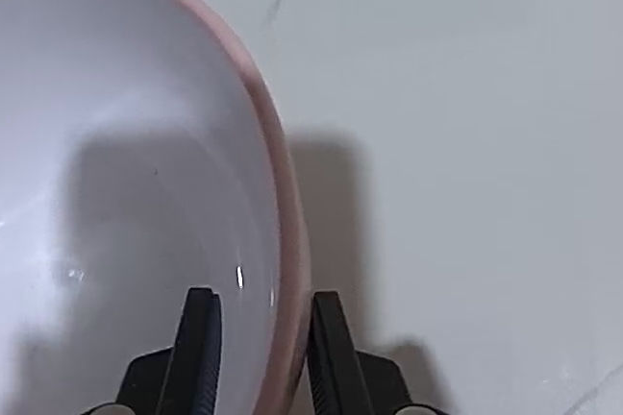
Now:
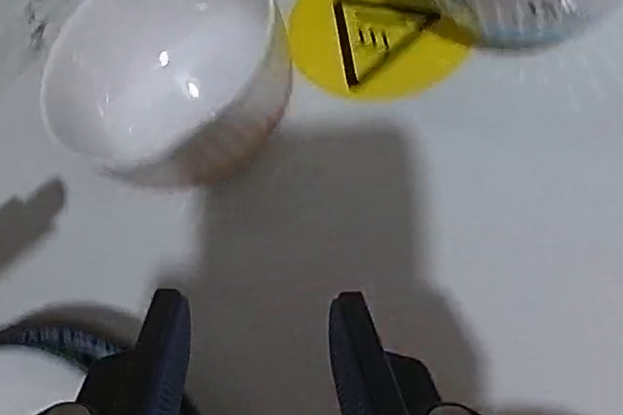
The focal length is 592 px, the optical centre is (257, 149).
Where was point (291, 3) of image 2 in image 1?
out of view
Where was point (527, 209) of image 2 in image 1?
out of view
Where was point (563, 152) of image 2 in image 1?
out of view
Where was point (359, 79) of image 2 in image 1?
out of view
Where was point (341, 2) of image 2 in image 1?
out of view
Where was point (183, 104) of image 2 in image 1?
out of view
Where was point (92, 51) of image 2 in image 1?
out of view
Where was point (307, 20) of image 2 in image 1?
out of view
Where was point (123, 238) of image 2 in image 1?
out of view
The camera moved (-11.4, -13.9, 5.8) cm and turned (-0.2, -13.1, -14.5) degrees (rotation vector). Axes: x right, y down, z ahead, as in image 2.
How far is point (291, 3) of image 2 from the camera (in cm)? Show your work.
Match in image 1: out of view, so can't triangulate
Depth: about 30.6 cm
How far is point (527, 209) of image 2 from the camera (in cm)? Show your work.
Match in image 1: out of view, so can't triangulate
Depth: about 21.2 cm
